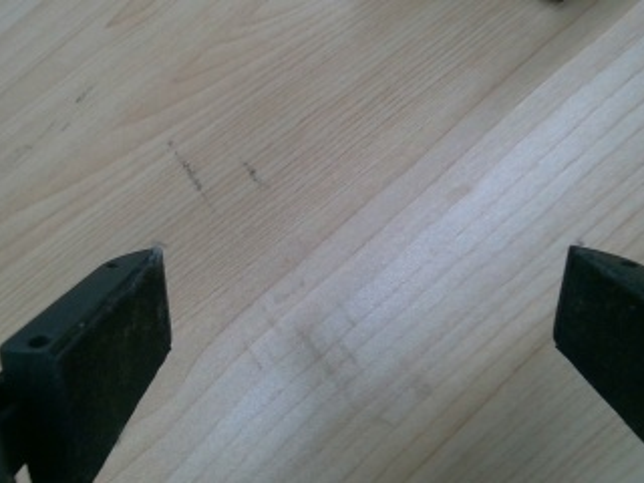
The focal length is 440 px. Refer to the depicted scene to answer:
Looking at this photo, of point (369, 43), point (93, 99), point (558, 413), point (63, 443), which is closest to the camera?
point (63, 443)

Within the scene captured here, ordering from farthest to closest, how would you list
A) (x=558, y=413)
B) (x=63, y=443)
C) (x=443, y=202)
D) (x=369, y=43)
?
(x=369, y=43) > (x=443, y=202) > (x=558, y=413) > (x=63, y=443)

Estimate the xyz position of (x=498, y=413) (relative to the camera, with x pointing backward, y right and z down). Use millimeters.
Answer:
(-133, 53, 52)

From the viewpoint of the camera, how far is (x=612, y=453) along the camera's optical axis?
124 mm

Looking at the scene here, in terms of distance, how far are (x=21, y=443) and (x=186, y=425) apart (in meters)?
0.10

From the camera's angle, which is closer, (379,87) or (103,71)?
(379,87)

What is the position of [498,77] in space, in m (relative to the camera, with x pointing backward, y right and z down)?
(-0.163, 0.066, -0.061)

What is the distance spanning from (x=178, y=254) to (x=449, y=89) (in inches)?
4.80

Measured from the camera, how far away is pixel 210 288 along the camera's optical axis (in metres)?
0.16

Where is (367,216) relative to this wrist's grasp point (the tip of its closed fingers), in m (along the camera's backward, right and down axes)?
(-0.045, 0.008, -0.016)

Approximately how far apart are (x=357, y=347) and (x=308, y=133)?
8.4 centimetres

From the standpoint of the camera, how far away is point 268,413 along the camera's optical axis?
14.6 centimetres

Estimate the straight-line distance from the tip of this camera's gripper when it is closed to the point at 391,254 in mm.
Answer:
43

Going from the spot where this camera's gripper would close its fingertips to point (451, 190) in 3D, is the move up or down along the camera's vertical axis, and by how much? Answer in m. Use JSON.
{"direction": "up", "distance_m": 0.025}

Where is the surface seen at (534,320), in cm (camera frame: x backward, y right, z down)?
(-13.8, 6.7, 2.5)

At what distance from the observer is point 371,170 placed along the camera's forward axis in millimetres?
163

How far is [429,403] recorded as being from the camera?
0.14 metres

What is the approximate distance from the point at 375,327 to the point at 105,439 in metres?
0.09

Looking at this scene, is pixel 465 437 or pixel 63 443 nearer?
pixel 63 443

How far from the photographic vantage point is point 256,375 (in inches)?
5.91

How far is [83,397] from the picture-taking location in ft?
0.21

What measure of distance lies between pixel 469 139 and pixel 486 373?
8.1 cm

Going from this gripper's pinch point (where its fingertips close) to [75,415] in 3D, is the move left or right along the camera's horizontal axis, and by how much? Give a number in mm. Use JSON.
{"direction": "left", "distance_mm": 44}

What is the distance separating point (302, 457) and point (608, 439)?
9.0cm

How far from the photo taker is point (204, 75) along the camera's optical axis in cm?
19.1

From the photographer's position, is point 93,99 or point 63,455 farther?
point 93,99

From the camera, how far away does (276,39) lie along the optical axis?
189 millimetres
